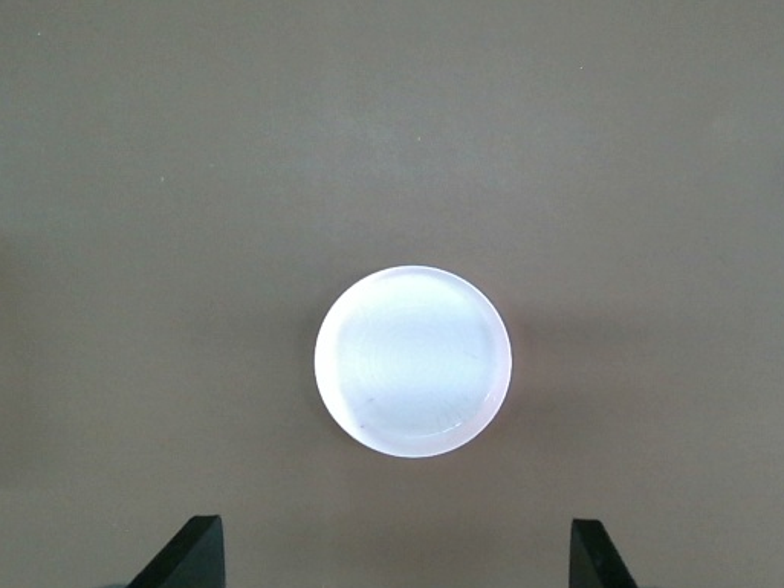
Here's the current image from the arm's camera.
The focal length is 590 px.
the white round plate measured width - 18 centimeters
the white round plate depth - 57 centimeters
